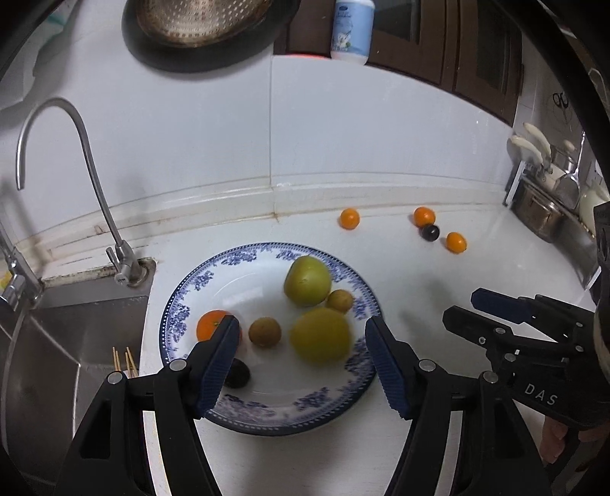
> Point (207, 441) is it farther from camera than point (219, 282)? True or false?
false
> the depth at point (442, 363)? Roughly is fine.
7 inches
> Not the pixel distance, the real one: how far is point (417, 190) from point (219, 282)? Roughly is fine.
16 inches
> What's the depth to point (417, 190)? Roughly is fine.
16 inches
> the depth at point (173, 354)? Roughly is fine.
7 inches
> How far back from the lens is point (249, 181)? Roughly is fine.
13 inches
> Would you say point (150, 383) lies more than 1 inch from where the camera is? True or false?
true
